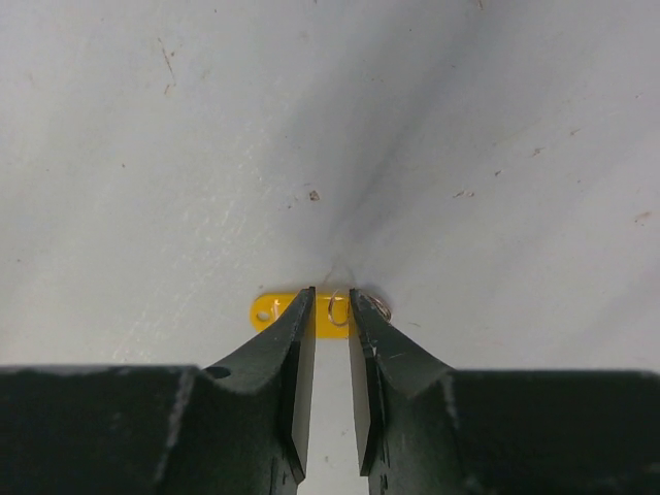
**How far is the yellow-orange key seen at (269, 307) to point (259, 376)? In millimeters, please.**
Straight line: 107mm.

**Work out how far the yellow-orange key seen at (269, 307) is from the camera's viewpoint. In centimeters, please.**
It's roughly 17.6cm from the lens.

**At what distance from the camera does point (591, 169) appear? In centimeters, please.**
Maybe 15.1cm.

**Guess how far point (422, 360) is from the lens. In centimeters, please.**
Maybe 8.1cm.

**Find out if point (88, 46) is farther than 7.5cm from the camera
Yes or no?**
yes

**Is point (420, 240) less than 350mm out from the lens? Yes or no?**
yes

